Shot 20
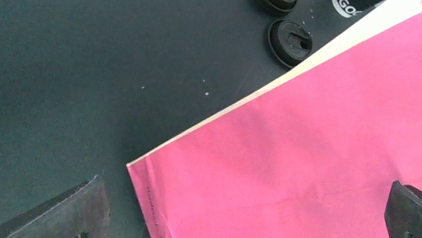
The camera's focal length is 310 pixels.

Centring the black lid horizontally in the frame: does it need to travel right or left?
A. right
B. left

B

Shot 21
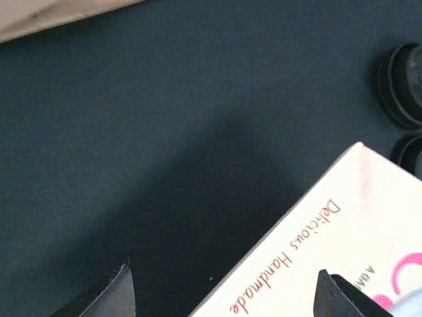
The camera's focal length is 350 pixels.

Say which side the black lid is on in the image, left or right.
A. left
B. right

B

